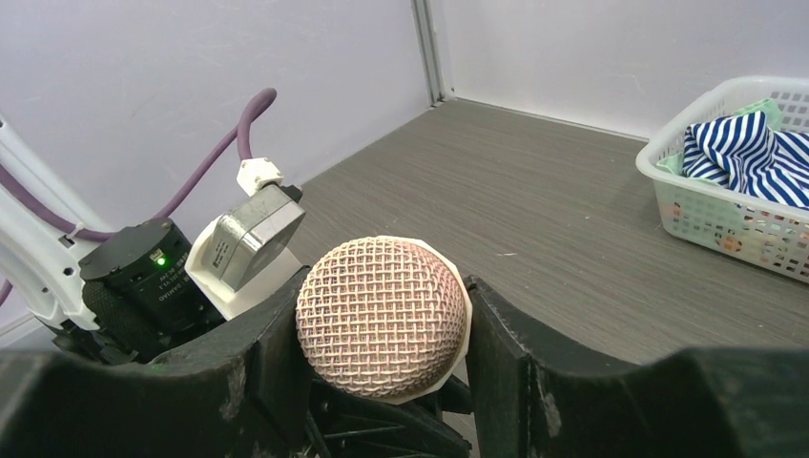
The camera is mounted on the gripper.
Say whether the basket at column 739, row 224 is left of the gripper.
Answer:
no
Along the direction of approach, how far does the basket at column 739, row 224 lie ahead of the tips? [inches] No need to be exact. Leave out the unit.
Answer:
7
